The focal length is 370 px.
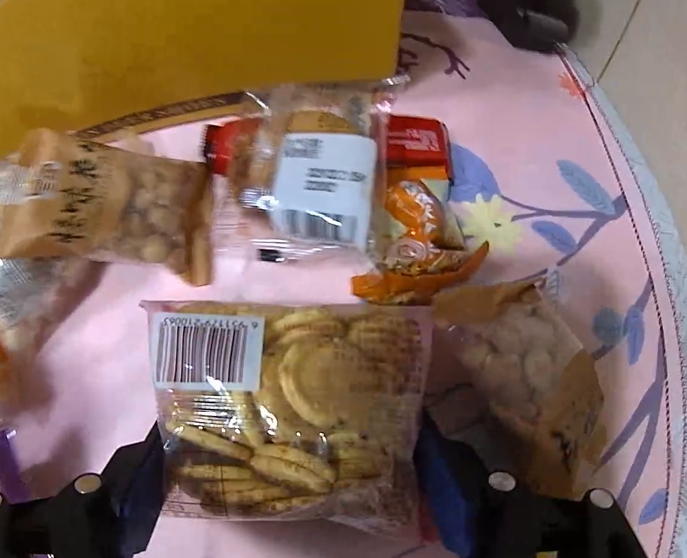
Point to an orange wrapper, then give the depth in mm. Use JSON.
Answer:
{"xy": [422, 256], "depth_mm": 133}

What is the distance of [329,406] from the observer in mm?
88

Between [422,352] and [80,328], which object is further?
[80,328]

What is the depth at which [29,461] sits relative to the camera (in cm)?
11.2

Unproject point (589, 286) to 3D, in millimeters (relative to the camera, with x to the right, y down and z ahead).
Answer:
(124, 1, 157)

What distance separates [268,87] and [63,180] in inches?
4.37

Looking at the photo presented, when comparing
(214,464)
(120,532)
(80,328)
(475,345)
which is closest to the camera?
(120,532)

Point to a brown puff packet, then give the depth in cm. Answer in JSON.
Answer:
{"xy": [524, 377], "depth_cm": 10.1}

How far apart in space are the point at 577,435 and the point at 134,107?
0.800 feet

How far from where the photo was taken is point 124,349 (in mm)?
137

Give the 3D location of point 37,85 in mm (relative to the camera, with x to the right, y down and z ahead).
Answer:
(-153, -108, 124)

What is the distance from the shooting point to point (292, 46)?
0.498 ft

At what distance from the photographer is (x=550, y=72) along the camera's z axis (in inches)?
8.99

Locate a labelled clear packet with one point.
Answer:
[319,184]

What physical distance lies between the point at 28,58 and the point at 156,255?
0.13 m

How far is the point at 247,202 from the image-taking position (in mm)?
133

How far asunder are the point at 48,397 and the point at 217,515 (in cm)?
11.2

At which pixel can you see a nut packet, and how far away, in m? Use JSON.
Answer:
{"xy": [119, 208], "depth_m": 0.127}

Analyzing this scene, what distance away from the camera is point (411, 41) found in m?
0.22

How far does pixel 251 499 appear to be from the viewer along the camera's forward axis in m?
0.08

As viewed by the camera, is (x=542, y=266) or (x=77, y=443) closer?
(x=77, y=443)

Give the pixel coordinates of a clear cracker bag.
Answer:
(295, 401)
